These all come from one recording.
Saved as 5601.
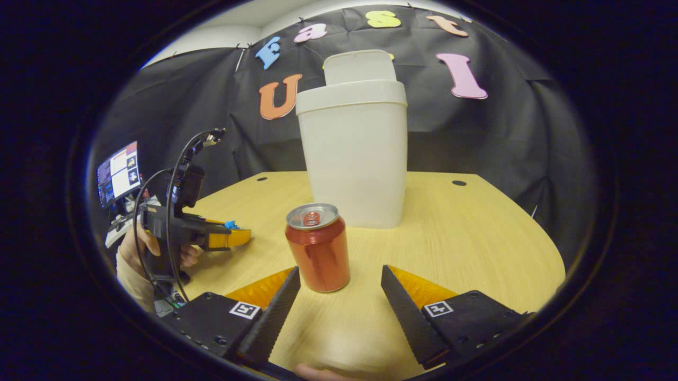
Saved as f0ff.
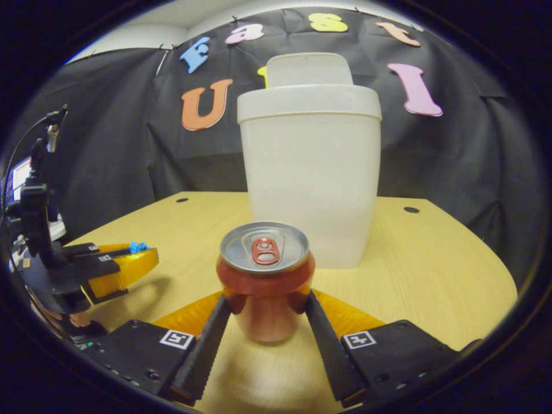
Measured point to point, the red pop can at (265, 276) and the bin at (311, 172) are 17.1 centimeters apart.
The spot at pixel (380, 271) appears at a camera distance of 24.5 centimeters.
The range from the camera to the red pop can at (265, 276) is 9.1 centimeters.
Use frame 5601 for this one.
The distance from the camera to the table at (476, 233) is 24.1 centimeters.
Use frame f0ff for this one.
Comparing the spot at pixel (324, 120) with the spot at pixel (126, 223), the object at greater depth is the spot at pixel (126, 223).
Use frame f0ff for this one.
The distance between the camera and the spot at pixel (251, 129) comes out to 22.4 centimeters.
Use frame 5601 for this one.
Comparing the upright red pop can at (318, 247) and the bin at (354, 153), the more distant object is the bin.
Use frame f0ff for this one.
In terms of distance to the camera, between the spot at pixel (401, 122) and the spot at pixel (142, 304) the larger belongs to the spot at pixel (401, 122).
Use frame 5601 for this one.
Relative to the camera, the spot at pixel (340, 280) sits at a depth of 18.1 centimeters.
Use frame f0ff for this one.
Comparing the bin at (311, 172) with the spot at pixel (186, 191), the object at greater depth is the spot at pixel (186, 191).
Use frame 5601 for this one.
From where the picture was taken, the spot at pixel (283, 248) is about 27.8 centimeters away.
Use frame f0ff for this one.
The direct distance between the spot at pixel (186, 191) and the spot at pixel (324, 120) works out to 89.9 centimeters.
